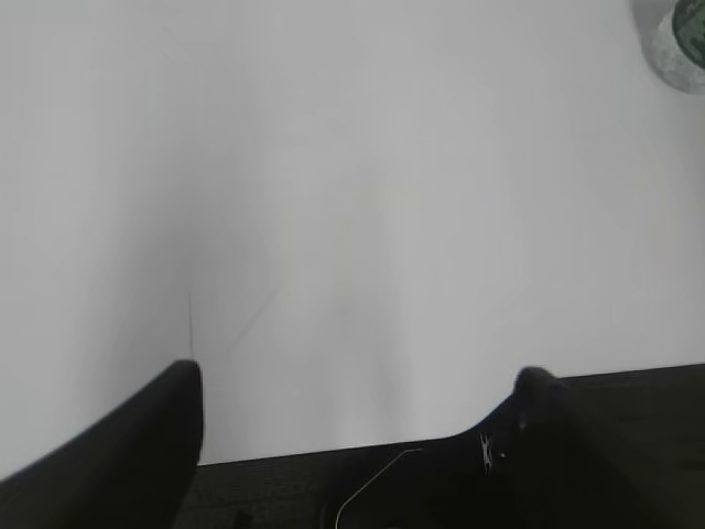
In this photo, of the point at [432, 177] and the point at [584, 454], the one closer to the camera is the point at [584, 454].
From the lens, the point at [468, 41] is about 0.35 m away.
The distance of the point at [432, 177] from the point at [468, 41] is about 0.10 m.
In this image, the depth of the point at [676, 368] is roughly 0.31 m.
